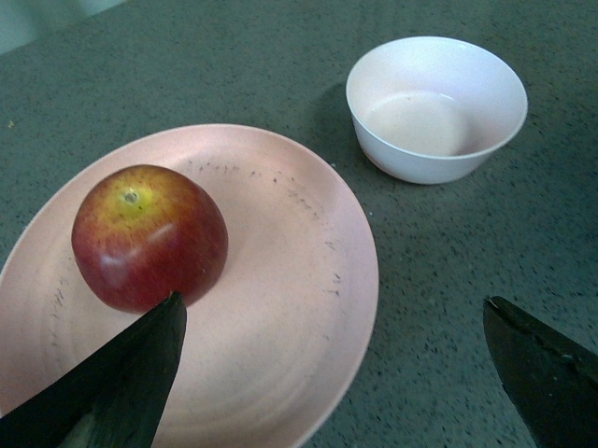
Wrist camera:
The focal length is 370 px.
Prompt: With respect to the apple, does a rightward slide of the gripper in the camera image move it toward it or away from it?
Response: away from it

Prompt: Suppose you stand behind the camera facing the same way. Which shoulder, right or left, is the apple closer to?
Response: left

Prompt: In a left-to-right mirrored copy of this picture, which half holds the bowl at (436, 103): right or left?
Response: left

